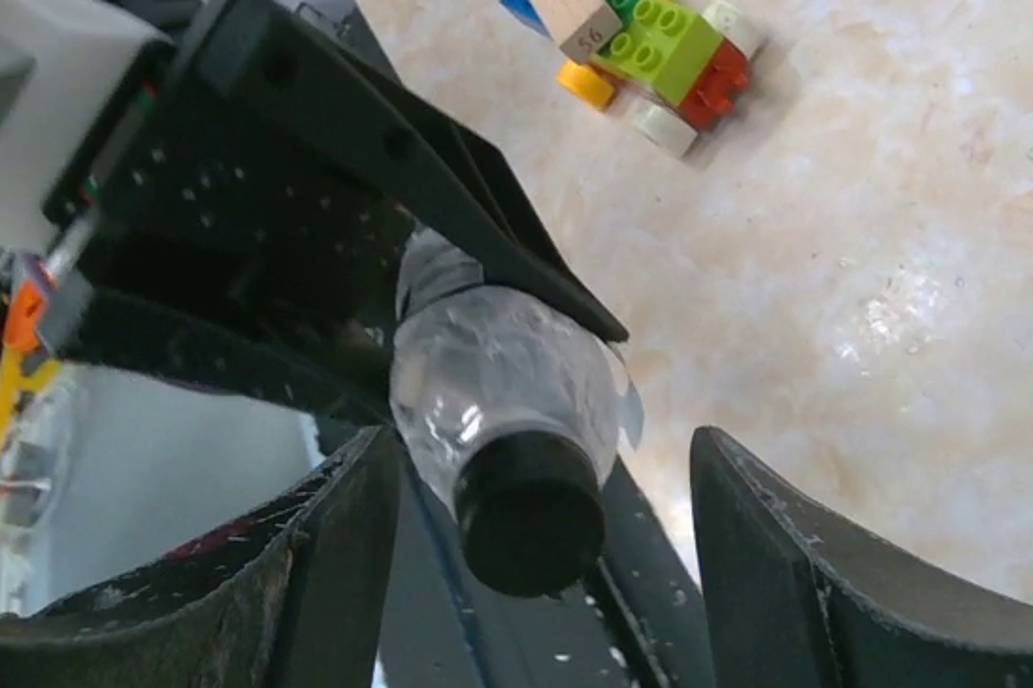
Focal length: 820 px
Suppose the length of the black cap at pixel (530, 519) minus the length of the bottle at pixel (504, 387) came out above zero. Must something have gone wrong? Answer: yes
If a short strip of tape had to go all the way around its width, which is it more likely to reach around, the black cap at pixel (530, 519) or the bottle at pixel (504, 387)? Answer: the black cap
